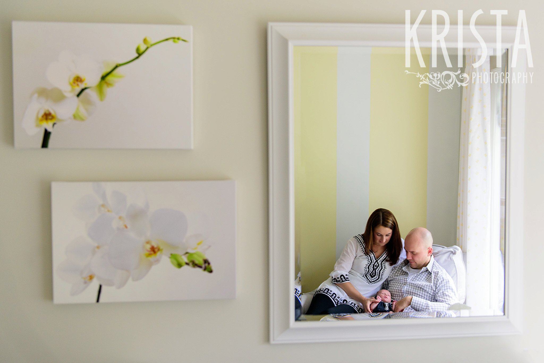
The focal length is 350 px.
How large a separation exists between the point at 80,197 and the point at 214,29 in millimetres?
649

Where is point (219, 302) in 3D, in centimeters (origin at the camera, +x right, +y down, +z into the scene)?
(-17, 38, 111)

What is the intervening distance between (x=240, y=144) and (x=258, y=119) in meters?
0.10

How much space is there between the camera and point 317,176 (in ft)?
3.56

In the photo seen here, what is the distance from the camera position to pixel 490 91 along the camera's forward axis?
3.74 feet

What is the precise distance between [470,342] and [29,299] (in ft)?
4.69

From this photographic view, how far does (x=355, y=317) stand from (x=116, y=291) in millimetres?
744

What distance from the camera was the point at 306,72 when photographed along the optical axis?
1072 millimetres

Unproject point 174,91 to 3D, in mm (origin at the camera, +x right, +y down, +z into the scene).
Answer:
(-292, -268, 1042)

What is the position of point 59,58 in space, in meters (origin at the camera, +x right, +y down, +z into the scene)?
(-0.62, -0.36, 1.02)

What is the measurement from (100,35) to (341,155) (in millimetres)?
799

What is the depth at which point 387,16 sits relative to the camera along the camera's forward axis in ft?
3.66

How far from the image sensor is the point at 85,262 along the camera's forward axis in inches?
41.3

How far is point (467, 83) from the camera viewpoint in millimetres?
1122

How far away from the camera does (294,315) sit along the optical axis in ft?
3.65

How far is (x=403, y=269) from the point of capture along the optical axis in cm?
111

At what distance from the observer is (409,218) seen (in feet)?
3.64

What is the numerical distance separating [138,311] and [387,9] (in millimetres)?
1237
